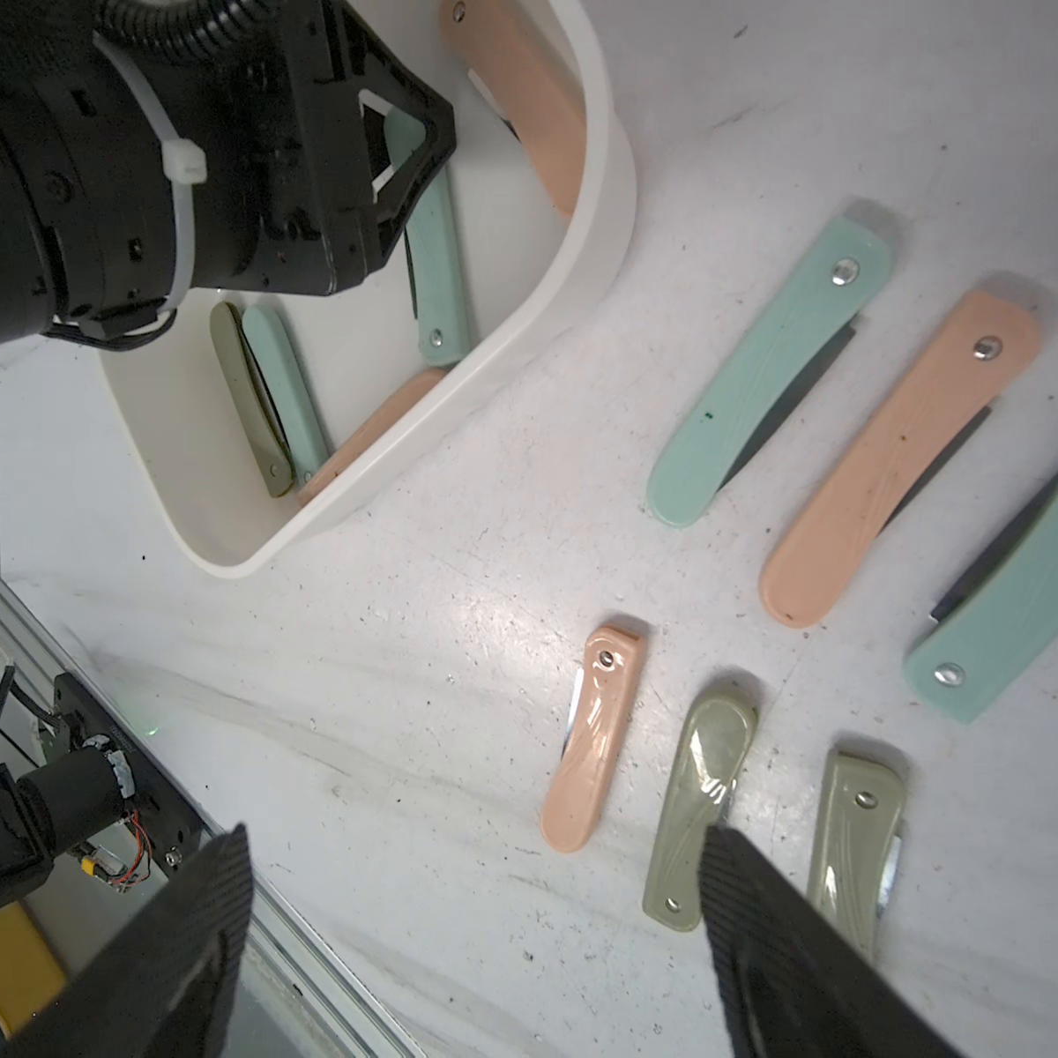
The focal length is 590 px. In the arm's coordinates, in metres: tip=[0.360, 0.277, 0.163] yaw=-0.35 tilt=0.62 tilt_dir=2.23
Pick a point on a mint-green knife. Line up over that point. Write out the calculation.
Mint-green knife: pixel (1049, 563)
Going straight down, the gripper lands at: (680, 625)
Offset right in the image ≈ 0.094 m
Offset up in the image ≈ 0.035 m
Image right, in the arm's axes = (cos(yaw), sin(yaw)) = (cos(-0.35), sin(-0.35)) = (0.939, -0.343)
Image up, in the arm's axes = (-sin(yaw), cos(yaw)) = (0.343, 0.939)
Move = offset right × image right + offset up × image up = 0.094 × (0.939, -0.343) + 0.035 × (0.343, 0.939) = (0.100, 0.001) m
Goal = tip + move = (0.360, 0.277) + (0.100, 0.001) = (0.460, 0.278) m
Distance to move = √(0.100² + 0.001²) = 0.100 m
Lined up already (within 0.02 m)? 0.100 ≥ 0.02, so no
